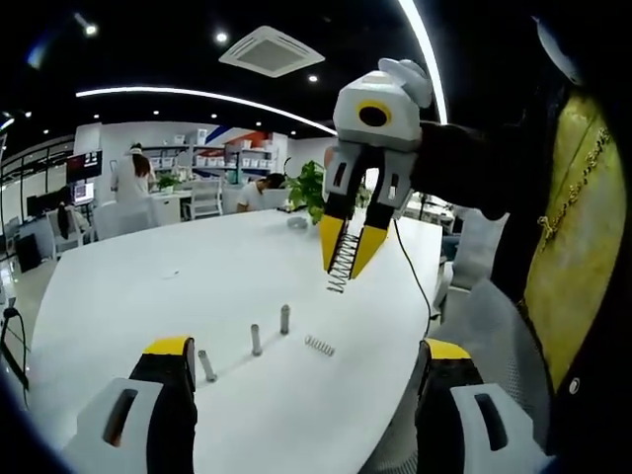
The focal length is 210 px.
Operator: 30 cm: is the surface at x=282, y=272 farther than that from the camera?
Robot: Yes
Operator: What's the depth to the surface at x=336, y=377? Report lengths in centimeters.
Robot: 25.8
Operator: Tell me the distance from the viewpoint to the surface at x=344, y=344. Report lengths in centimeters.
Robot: 32.8
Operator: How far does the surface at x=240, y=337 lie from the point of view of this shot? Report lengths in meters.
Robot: 0.319
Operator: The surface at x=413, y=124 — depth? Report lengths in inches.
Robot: 5.3
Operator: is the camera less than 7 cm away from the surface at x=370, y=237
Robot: No
